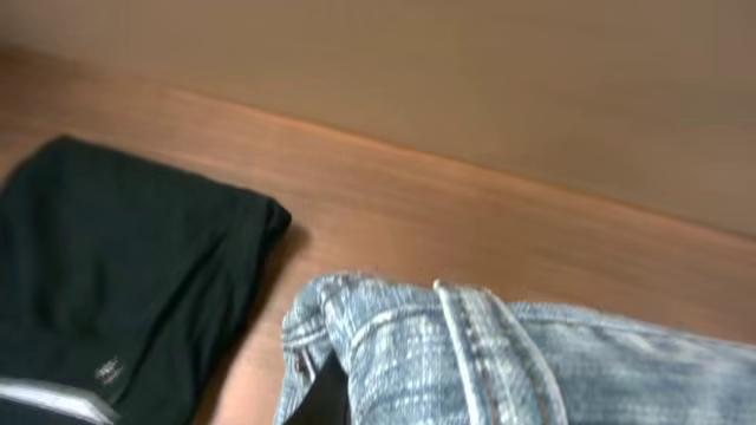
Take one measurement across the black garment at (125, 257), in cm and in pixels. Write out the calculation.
Real size ≈ 20.9 cm
Edges: (75, 388), (161, 166)
Size in pixels = sqrt((161 - 75)^2 + (388 - 166)^2) = 238 px
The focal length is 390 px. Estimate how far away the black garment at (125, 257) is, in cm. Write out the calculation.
Distance = focal length * real size / size in pixels = 390 * 20.9 / 238 = 34.2 cm
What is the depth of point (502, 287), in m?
0.386
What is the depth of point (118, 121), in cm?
48.8
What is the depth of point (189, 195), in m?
0.373
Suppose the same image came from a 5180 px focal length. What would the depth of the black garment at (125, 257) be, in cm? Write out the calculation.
Distance = focal length * real size / size in pixels = 5180 * 20.9 / 238 = 454.9 cm
